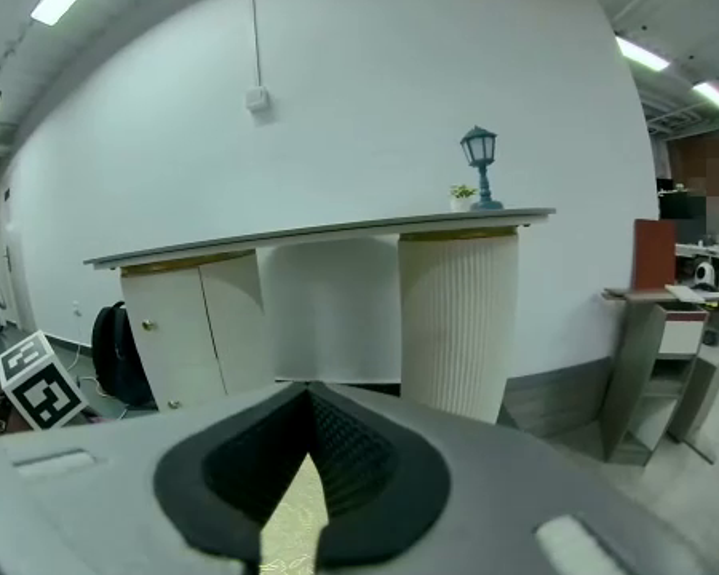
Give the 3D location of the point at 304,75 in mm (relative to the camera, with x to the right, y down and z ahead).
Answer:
(-179, -828, 726)

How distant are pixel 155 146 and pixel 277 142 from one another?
66.4cm

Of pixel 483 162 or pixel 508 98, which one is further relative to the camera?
pixel 508 98

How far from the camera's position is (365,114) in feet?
2.532

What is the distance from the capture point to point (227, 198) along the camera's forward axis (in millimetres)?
851

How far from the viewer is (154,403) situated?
33.14 inches

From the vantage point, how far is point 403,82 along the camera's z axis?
73.7 centimetres

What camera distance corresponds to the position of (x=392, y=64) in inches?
28.21

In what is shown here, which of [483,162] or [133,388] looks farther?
[133,388]

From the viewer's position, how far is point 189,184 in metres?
0.833

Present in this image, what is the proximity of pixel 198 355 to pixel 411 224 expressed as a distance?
52.1 centimetres

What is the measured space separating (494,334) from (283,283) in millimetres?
744

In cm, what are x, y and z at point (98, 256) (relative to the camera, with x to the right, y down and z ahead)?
(-154.6, -15.5, 92.3)

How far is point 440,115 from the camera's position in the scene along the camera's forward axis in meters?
0.771

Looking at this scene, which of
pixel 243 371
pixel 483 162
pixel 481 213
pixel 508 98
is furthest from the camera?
pixel 508 98

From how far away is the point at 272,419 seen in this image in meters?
0.080

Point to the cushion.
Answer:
(291,545)

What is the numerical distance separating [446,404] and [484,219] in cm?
41.4
